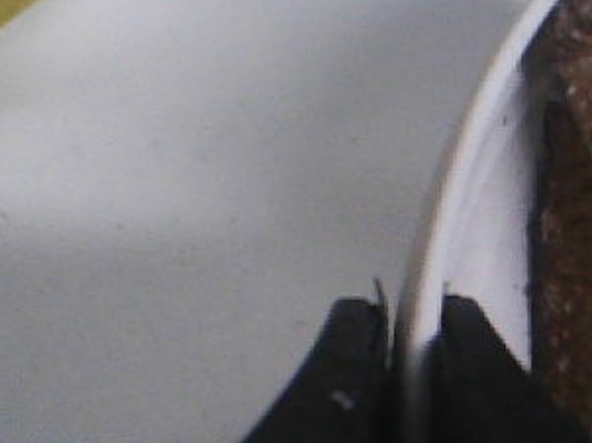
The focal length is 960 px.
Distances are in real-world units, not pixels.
What's the as-the-crow-flies distance from point x=522, y=304 to point x=316, y=387?
Approximately 6.2 centimetres
Camera-wise, point x=579, y=302 or point x=316, y=387, which is closer?
Point x=316, y=387
Based on this photo, what's the distance between point x=579, y=302 and point x=345, y=424?
Approximately 6.4 centimetres
